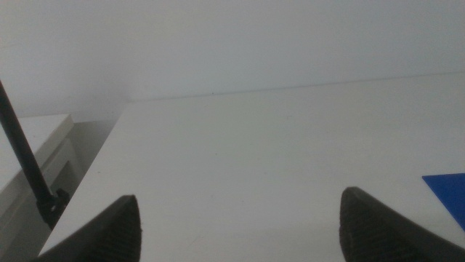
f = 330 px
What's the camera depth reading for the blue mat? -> That's 34.8cm.
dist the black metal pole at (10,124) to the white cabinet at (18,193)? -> My estimate is 10.1cm.
